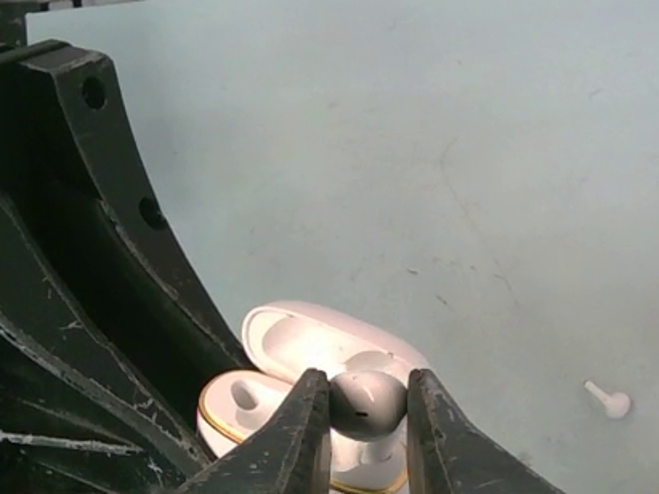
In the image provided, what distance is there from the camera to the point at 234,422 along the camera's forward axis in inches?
6.29

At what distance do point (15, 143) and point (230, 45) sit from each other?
0.49 metres

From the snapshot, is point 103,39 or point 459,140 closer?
point 459,140

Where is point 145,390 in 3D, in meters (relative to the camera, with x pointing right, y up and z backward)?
(-0.042, -0.033, -0.160)

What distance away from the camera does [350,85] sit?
1.993 feet

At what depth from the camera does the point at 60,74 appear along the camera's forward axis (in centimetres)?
16.6

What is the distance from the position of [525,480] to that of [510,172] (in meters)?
0.49

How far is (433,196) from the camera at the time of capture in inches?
21.13

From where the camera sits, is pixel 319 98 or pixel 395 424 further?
pixel 319 98

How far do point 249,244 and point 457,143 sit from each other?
0.20 m

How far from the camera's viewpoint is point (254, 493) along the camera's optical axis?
82mm

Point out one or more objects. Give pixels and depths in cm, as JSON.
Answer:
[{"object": "white earbud", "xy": [366, 400], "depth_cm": 14.1}, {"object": "case", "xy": [247, 406], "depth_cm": 16.9}]

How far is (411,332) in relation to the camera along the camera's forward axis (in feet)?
1.52

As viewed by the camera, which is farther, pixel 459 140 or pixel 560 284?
pixel 459 140

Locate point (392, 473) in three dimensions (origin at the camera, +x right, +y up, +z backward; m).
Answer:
(0.014, -0.050, -0.149)

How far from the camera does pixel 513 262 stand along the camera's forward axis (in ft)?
1.65

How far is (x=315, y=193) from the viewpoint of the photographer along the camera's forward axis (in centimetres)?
53.6

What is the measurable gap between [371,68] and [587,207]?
0.738 feet
